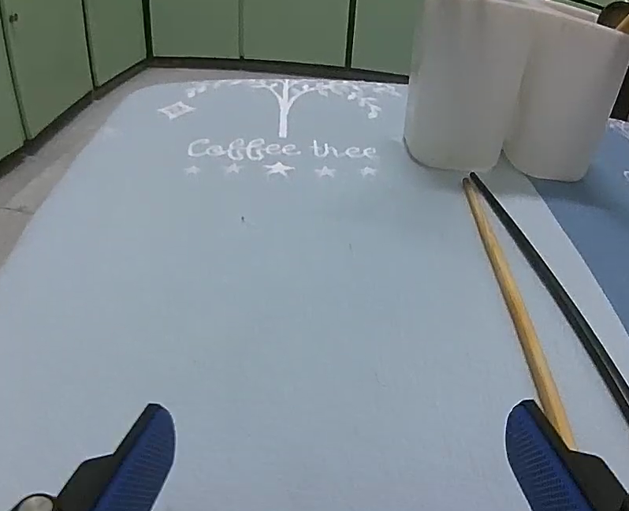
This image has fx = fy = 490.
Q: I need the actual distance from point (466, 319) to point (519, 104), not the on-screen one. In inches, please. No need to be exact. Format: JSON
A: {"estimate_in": 7}
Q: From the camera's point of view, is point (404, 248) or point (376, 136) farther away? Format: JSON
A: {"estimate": "point (376, 136)"}
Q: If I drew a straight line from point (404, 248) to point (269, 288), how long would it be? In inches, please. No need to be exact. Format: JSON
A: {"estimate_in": 3}
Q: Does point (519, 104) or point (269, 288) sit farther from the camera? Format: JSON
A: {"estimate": "point (519, 104)"}
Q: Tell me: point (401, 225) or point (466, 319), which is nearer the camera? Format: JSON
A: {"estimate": "point (466, 319)"}
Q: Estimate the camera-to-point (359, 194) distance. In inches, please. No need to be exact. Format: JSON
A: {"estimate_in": 11}
